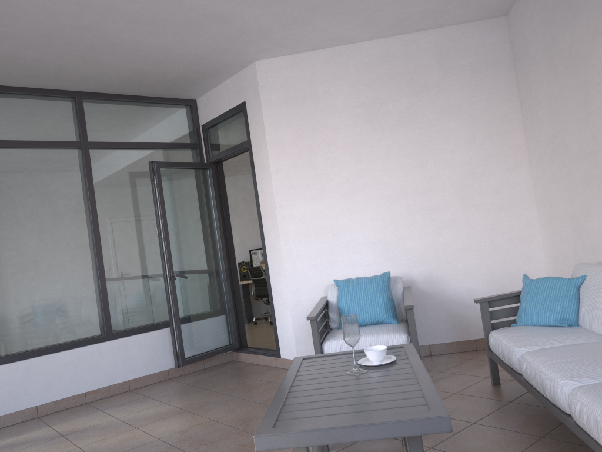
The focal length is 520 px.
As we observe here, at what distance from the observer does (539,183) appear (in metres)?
4.42

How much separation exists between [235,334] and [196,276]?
77 centimetres

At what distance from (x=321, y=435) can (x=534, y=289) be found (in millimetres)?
2130

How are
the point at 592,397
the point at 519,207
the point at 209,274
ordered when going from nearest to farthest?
the point at 592,397
the point at 519,207
the point at 209,274

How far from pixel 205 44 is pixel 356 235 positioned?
2.09 meters

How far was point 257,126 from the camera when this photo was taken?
16.2 ft

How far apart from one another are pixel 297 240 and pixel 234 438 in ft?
6.53

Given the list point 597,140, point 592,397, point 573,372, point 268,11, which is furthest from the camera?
point 268,11

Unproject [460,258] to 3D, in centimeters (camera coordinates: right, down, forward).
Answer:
(142, 29, 464)

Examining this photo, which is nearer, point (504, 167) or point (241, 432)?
point (241, 432)

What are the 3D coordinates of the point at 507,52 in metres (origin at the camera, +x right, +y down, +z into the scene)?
(1.83, -1.54, 4.63)

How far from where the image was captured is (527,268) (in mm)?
4573

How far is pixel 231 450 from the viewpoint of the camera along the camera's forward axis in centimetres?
307

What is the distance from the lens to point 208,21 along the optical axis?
3.93 meters

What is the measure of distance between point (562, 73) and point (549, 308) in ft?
5.44

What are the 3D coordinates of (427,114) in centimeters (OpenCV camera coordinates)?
(114, -100, 470)

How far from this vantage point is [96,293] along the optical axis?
4.91 m

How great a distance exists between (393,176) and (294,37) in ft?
4.89

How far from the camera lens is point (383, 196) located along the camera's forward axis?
4.72m

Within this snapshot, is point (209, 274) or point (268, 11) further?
point (209, 274)

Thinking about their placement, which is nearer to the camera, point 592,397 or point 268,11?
point 592,397

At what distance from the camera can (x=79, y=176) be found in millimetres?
4942

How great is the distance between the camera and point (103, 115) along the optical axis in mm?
5157
